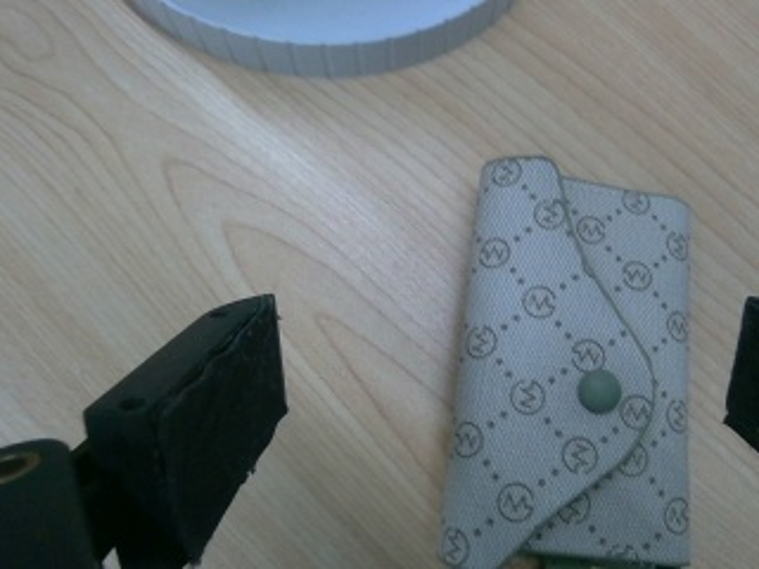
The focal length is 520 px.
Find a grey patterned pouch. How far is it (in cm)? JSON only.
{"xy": [565, 484], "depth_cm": 11.9}
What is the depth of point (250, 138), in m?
0.161
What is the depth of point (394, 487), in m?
0.140
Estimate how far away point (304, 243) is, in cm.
15.5
